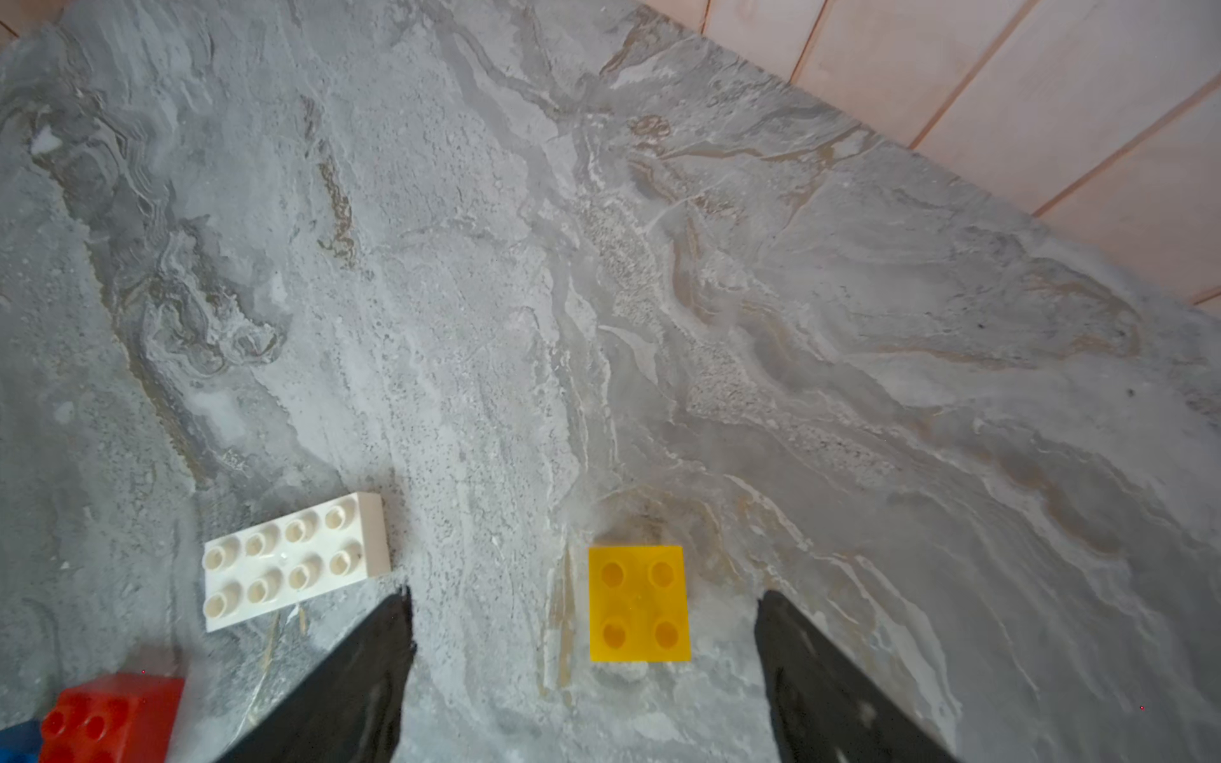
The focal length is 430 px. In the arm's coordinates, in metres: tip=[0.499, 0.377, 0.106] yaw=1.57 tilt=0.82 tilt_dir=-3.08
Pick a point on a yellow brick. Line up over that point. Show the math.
Yellow brick: at (639, 602)
Spot straight below the gripper: (597, 597)
Offset right in the picture ≈ 0.013 m
Offset up in the picture ≈ -0.002 m
Picture right, in the arm's axes = (cos(yaw), sin(yaw)) = (cos(1.57), sin(1.57)) = (0.001, 1.000)
Picture up, in the arm's axes = (-sin(yaw), cos(yaw)) = (-1.000, 0.001)
Move = offset right × picture right + offset up × picture up = 0.013 × (0.001, 1.000) + (-0.002) × (-1.000, 0.001) = (0.002, 0.013) m
New position = tip + move = (0.499, 0.377) + (0.002, 0.013) = (0.501, 0.390) m
Length of the move = √(0.002² + 0.013²) = 0.013 m
Lined up before moving (within 0.02 m)? 0.013 < 0.02, so yes
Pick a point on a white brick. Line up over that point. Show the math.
White brick: at (293, 563)
Spot straight below the gripper: (597, 597)
Offset right in the picture ≈ -0.121 m
Offset up in the picture ≈ 0.007 m
Picture right, in the arm's axes = (cos(yaw), sin(yaw)) = (cos(1.57), sin(1.57)) = (0.001, 1.000)
Picture up, in the arm's axes = (-sin(yaw), cos(yaw)) = (-1.000, 0.001)
Move = offset right × picture right + offset up × picture up = -0.121 × (0.001, 1.000) + 0.007 × (-1.000, 0.001) = (-0.007, -0.121) m
New position = tip + move = (0.499, 0.377) + (-0.007, -0.121) = (0.492, 0.256) m
Length of the move = √((-0.007)² + (-0.121)²) = 0.121 m
Lined up before moving (within 0.02 m)? 0.121 ≥ 0.02, so no
